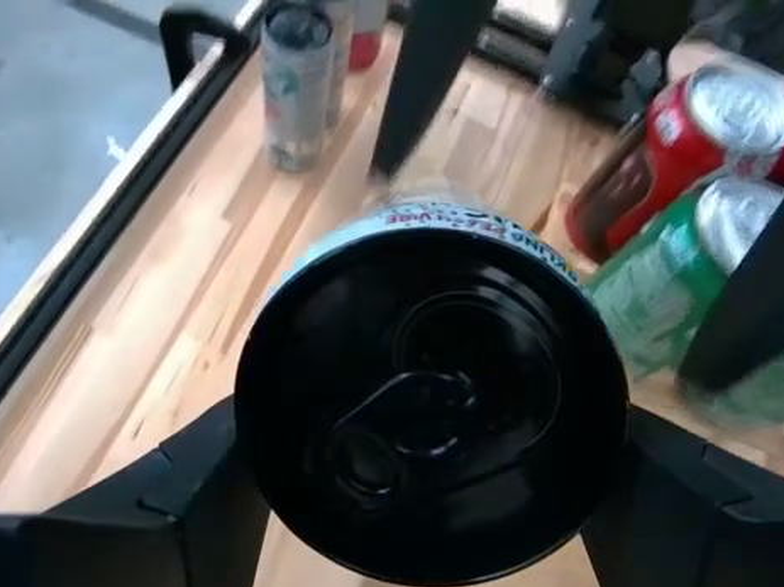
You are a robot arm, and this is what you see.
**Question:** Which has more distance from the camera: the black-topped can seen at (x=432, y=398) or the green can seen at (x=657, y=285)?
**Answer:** The green can, by depth.

